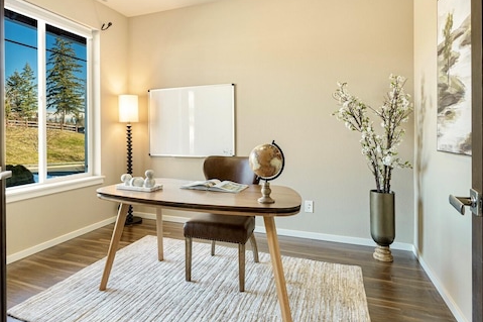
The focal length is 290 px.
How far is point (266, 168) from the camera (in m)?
1.674
